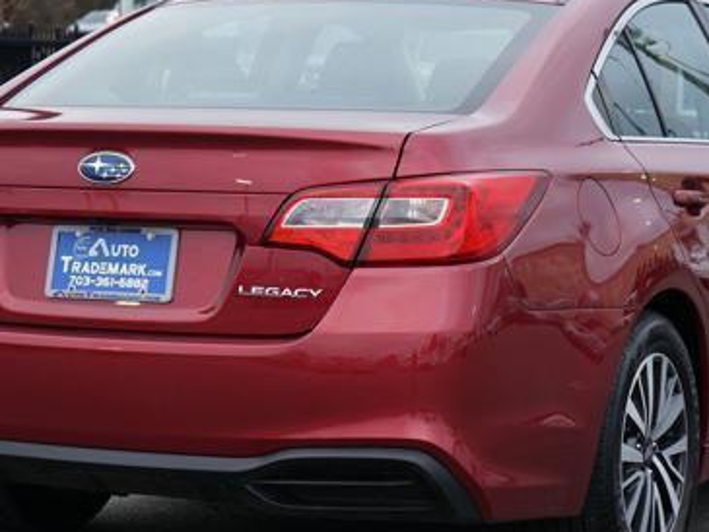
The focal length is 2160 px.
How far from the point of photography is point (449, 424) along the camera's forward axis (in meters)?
4.69

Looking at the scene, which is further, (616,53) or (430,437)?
(616,53)

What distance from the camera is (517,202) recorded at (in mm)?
4838

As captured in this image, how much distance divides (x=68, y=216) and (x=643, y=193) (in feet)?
4.78

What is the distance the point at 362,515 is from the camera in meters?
4.79

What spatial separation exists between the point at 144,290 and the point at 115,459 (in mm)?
384

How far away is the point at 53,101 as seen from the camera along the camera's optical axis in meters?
5.52

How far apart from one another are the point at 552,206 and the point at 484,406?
516 millimetres

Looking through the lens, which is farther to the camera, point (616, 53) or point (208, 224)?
point (616, 53)

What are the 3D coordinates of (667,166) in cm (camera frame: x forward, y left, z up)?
(560, -81, 26)

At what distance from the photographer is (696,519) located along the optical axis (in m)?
6.42

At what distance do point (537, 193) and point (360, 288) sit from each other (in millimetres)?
516

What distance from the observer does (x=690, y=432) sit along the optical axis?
5.65 meters

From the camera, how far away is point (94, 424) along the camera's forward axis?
15.8ft

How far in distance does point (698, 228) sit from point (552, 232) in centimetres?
85

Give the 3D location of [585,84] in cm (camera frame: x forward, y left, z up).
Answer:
(539, -58, 45)

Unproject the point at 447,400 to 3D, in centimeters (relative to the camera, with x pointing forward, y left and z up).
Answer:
(467, -20, -29)

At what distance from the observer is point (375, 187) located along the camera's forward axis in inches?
186

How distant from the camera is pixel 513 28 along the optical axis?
217 inches

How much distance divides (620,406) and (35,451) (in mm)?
1391
